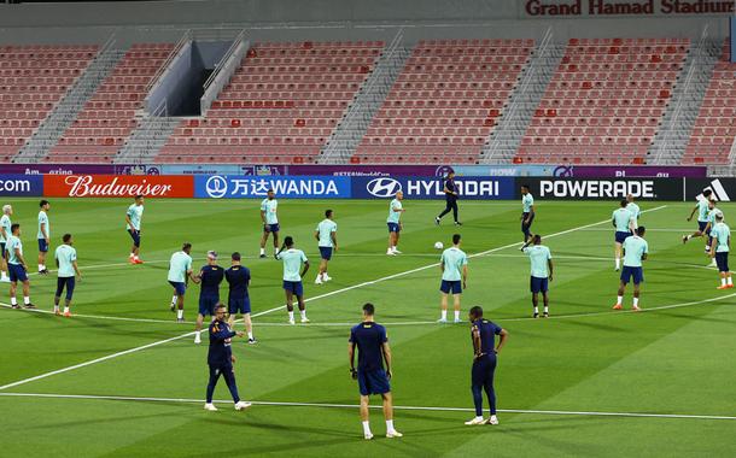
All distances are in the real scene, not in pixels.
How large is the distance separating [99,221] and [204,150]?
63.9 ft

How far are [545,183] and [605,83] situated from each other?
12.4 metres

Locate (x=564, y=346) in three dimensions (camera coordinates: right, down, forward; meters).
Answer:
(3.94, 2.37, 28.73)

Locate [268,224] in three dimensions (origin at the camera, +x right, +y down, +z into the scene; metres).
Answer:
(-3.12, -0.13, 44.75)

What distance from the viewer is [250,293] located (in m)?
37.2

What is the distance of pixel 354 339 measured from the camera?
21.2 m

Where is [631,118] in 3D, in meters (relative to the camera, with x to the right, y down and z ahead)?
(13.52, -5.66, 73.25)

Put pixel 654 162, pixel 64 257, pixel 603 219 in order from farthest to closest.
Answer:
pixel 654 162 → pixel 603 219 → pixel 64 257

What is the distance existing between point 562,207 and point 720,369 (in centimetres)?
3663

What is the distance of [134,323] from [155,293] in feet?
16.0

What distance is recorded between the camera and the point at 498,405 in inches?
914

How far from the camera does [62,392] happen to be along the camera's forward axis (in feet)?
81.5

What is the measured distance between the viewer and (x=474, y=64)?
79.8 m

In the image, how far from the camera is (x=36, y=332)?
31594 millimetres

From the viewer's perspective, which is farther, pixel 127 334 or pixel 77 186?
pixel 77 186

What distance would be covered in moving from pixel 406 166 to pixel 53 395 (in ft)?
148

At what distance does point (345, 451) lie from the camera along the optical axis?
66.7 feet

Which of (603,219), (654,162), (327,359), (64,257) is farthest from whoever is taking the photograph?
(654,162)

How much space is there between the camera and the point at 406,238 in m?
50.3

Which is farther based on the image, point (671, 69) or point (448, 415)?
point (671, 69)

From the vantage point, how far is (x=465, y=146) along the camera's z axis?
73.3 meters

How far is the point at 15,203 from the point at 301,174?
13980 millimetres

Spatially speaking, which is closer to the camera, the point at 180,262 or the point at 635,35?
the point at 180,262
